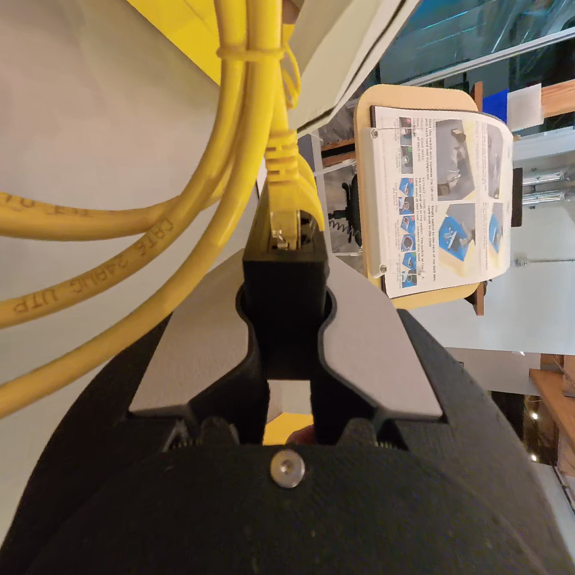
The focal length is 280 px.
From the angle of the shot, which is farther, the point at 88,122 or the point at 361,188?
the point at 361,188

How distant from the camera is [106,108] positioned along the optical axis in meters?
0.230

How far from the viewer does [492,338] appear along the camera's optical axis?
4313mm

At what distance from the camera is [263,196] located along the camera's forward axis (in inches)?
4.08

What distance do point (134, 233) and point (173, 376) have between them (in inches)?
1.56

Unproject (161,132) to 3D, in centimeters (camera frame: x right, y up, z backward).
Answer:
(-12.9, 15.9, -27.8)

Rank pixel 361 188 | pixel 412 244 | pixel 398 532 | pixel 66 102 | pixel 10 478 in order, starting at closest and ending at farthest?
1. pixel 398 532
2. pixel 10 478
3. pixel 66 102
4. pixel 361 188
5. pixel 412 244

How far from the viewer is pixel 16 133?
178mm

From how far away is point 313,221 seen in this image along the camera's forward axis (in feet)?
0.302

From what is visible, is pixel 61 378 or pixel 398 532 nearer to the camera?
pixel 398 532

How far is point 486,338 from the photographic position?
4347 mm

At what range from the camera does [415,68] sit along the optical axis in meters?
4.495

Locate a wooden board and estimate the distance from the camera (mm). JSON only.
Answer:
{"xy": [411, 97], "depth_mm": 413}

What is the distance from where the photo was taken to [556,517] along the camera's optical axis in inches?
203.17

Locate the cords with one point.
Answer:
[233,123]

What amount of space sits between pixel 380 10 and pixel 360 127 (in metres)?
0.374

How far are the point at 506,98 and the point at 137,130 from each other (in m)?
1.760

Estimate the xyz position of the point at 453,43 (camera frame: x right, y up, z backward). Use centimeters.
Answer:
(253.0, 372.3, -411.8)

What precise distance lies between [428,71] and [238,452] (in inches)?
242.17
